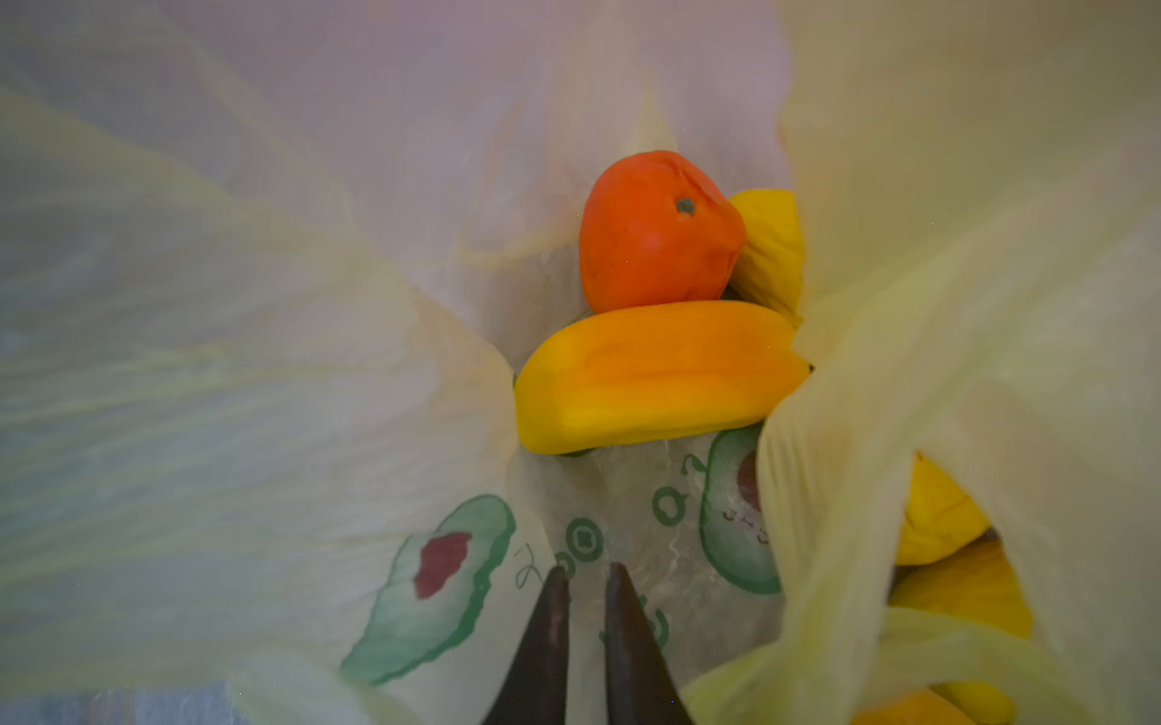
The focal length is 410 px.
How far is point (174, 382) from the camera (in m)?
0.18
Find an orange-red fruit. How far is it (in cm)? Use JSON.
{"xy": [663, 230], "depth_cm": 15.8}
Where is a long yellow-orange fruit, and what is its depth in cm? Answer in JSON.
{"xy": [683, 368], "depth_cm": 15.2}
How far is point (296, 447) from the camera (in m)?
0.17
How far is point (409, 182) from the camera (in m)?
0.24
